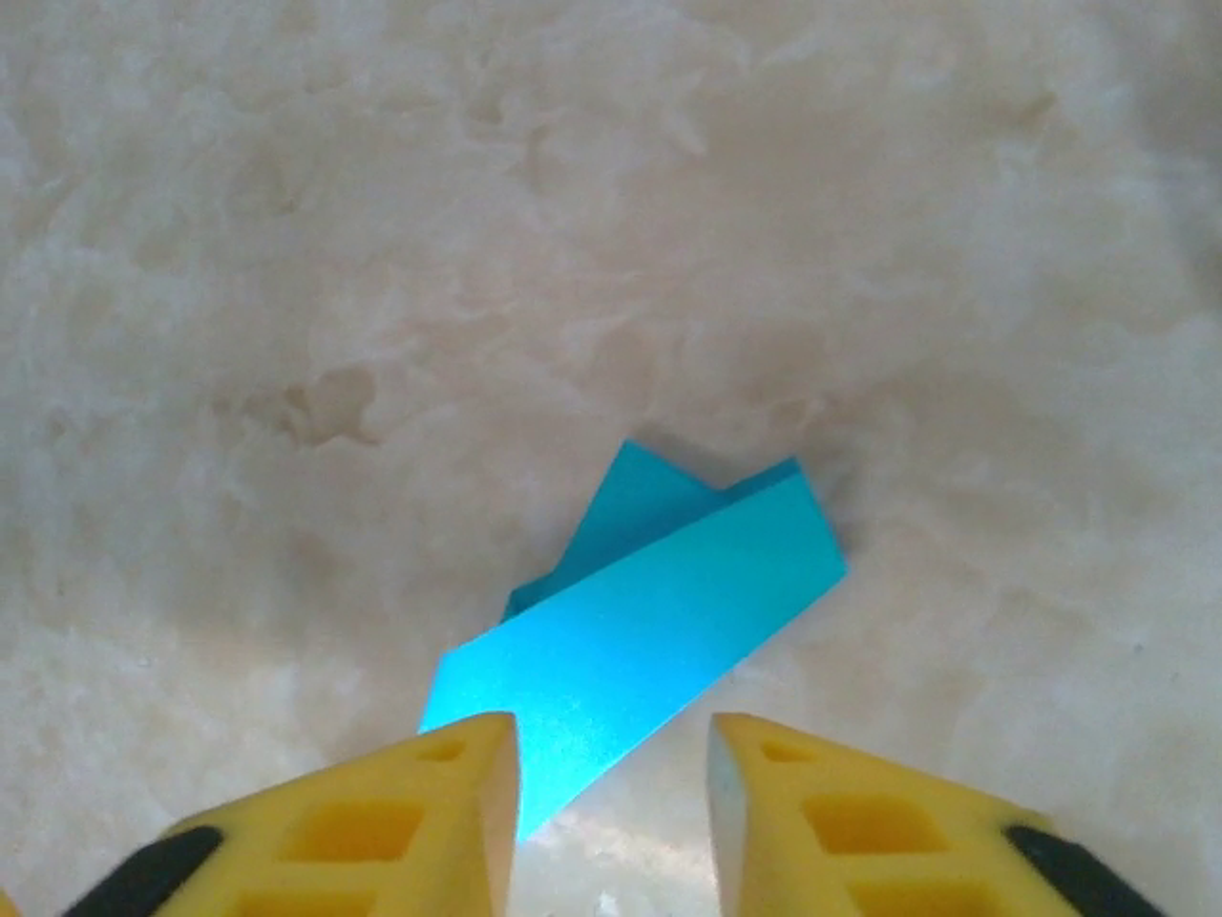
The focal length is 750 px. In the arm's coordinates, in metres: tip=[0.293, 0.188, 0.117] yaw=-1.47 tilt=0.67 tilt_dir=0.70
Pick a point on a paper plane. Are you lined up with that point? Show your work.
Paper plane: at (650, 612)
Spot straight below the gripper: (775, 644)
Offset right in the picture ≈ -0.025 m
Offset up in the picture ≈ 0.008 m
Picture right, in the arm's axes = (cos(yaw), sin(yaw)) = (cos(-1.47), sin(-1.47)) = (0.101, -0.995)
Picture up, in the arm's axes = (-sin(yaw), cos(yaw)) = (0.995, 0.101)
Move = offset right · picture right + offset up · picture up = -0.025 · (0.101, -0.995) + 0.008 · (0.995, 0.101) = (0.005, 0.026) m
New position = tip + move = (0.293, 0.188) + (0.005, 0.026) = (0.298, 0.214) m
Distance to move = √(0.005² + 0.026²) = 0.026 m
Lined up (within 0.02 m)? 0.026 ≥ 0.02, so no
